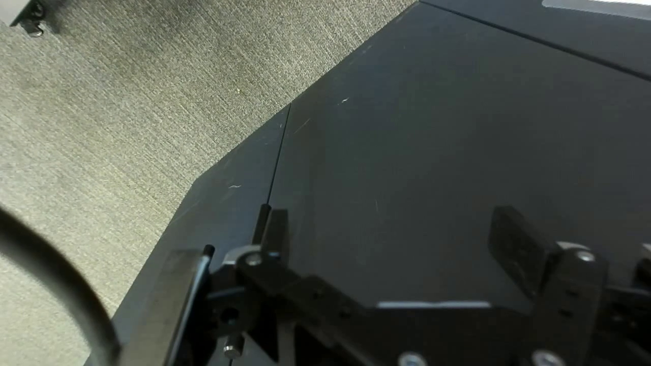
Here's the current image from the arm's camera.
Need the farther of the carpet @ (127, 112) and pixel (490, 347) from the camera. If it isn't there, say "skip".
Answer: The carpet @ (127, 112)
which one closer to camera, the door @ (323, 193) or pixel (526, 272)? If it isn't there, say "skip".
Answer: skip
Please verify whether the lens is less than 550 millimeters from pixel (135, 130). True or false?
Answer: False
So how far away from us is pixel (159, 324) in this picture (millimeters)?
Answer: 87 millimeters
